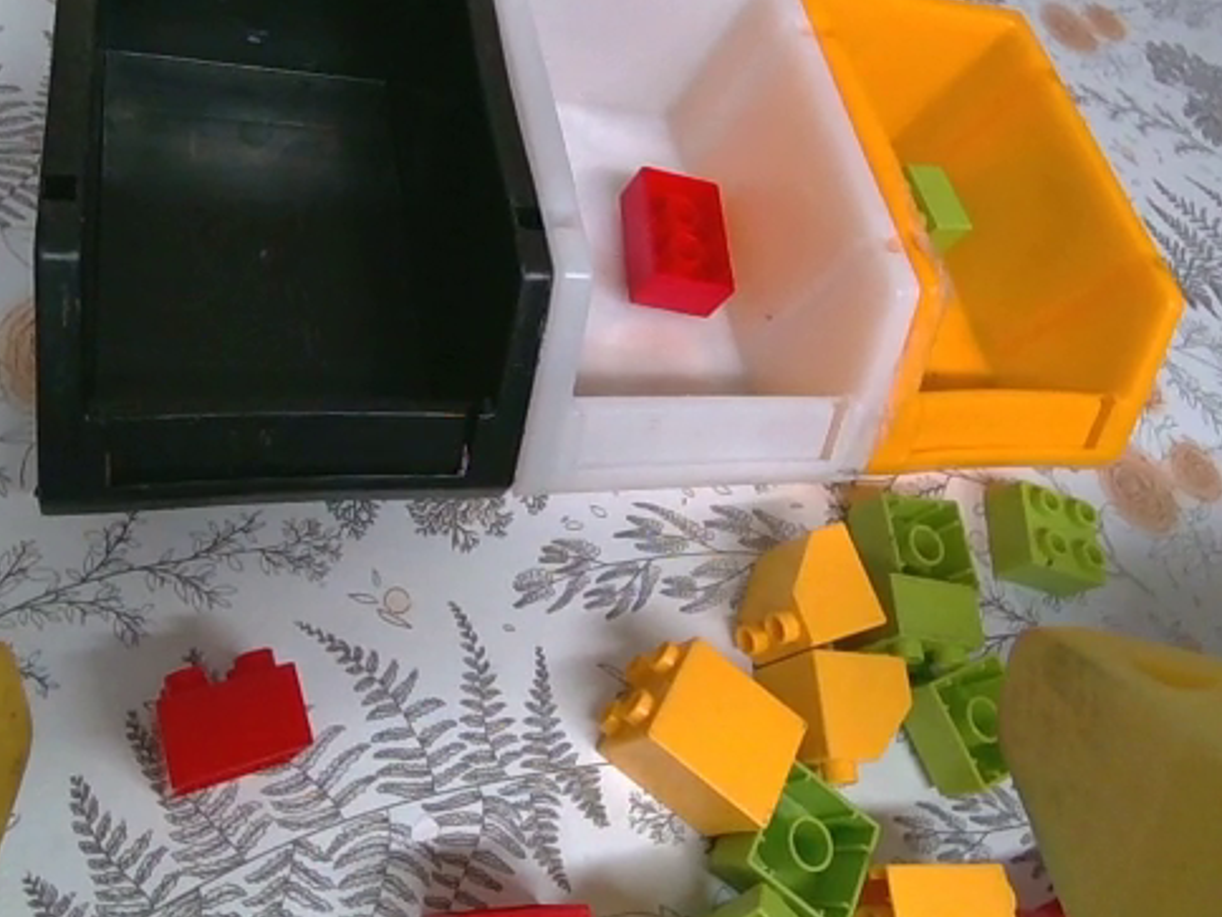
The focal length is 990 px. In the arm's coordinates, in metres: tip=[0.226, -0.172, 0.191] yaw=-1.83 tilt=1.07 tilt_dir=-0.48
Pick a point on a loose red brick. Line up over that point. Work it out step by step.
Loose red brick: at (236, 721)
Going straight down, the gripper lands at: (243, 843)
Gap right in the image ≈ -0.009 m
Gap up in the image ≈ 0.021 m
Image right, in the arm's axes = (cos(yaw), sin(yaw)) = (cos(-1.83), sin(-1.83)) = (-0.256, -0.967)
Image up, in the arm's axes = (-sin(yaw), cos(yaw)) = (0.967, -0.256)
Move = gap right × image right + gap up × image up = -0.009 × (-0.256, -0.967) + 0.021 × (0.967, -0.256) = (0.023, 0.003) m
Target = tip + move = (0.226, -0.172) + (0.023, 0.003) = (0.249, -0.169) m
Length of the move = √(0.023² + 0.003²) = 0.023 m
Lined up before the move (within 0.02 m)? 0.023 ≥ 0.02, so no
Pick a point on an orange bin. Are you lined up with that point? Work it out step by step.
Orange bin: at (1054, 322)
Going straight down, the gripper lands at: (243, 843)
Gap right in the image ≈ 0.280 m
Gap up in the image ≈ 0.180 m
Image right, in the arm's axes = (cos(yaw), sin(yaw)) = (cos(-1.83), sin(-1.83)) = (-0.256, -0.967)
Image up, in the arm's axes = (-sin(yaw), cos(yaw)) = (0.967, -0.256)
Move = gap right × image right + gap up × image up = 0.280 × (-0.256, -0.967) + 0.180 × (0.967, -0.256) = (0.102, -0.317) m
Target = tip + move = (0.226, -0.172) + (0.102, -0.317) = (0.328, -0.489) m
Length of the move = √(0.102² + (-0.317)²) = 0.333 m
Lined up (within 0.02 m)? 0.333 ≥ 0.02, so no
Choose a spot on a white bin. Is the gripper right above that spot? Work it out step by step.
White bin: at (738, 92)
Going straight down, the gripper lands at: (243, 843)
Gap right in the image ≈ 0.144 m
Gap up in the image ≈ 0.248 m
Image right, in the arm's axes = (cos(yaw), sin(yaw)) = (cos(-1.83), sin(-1.83)) = (-0.256, -0.967)
Image up, in the arm's axes = (-sin(yaw), cos(yaw)) = (0.967, -0.256)
Move = gap right × image right + gap up × image up = 0.144 × (-0.256, -0.967) + 0.248 × (0.967, -0.256) = (0.203, -0.203) m
Target = tip + move = (0.226, -0.172) + (0.203, -0.203) = (0.429, -0.375) m
Length of the move = √(0.203² + (-0.203)²) = 0.287 m
Lined up (within 0.02 m)? 0.287 ≥ 0.02, so no
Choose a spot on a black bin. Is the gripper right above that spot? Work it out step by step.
Black bin: at (286, 218)
Going straight down, the gripper lands at: (243, 843)
Gap right in the image ≈ -0.010 m, after correcting for the viewing angle (in raw pixels, the point is right of the landing spot)
Gap up in the image ≈ 0.181 m
Image right, in the arm's axes = (cos(yaw), sin(yaw)) = (cos(-1.83), sin(-1.83)) = (-0.256, -0.967)
Image up, in the arm's axes = (-sin(yaw), cos(yaw)) = (0.967, -0.256)
Move = gap right × image right + gap up × image up = -0.010 × (-0.256, -0.967) + 0.181 × (0.967, -0.256) = (0.178, -0.037) m
Target = tip + move = (0.226, -0.172) + (0.178, -0.037) = (0.404, -0.209) m
Length of the move = √(0.178² + (-0.037)²) = 0.182 m
Lined up (within 0.02 m)? 0.182 ≥ 0.02, so no
